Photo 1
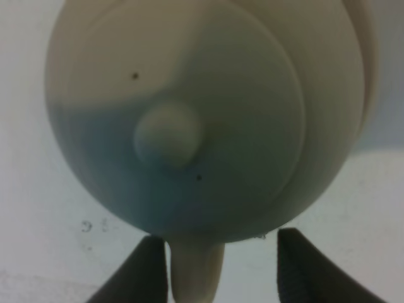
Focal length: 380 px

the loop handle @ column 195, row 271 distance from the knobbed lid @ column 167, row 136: 0.045 meters.
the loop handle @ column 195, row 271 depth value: 0.110 meters.
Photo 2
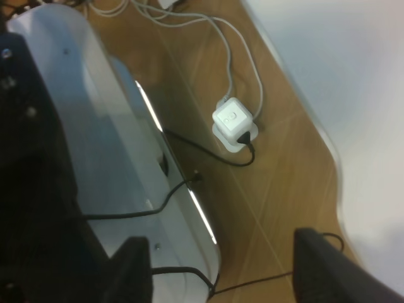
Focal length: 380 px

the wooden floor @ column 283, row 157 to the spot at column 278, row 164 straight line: 0.007 meters.
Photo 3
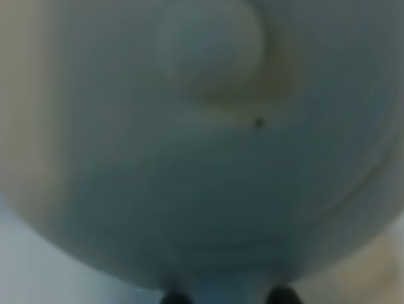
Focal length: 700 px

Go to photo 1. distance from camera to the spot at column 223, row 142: 0.089 meters.
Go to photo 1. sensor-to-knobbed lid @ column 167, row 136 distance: 0.086 meters.
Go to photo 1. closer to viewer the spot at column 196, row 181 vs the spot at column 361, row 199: The spot at column 196, row 181.
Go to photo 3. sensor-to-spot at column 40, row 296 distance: 0.219 meters.
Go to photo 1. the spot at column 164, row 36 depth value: 0.086 meters.
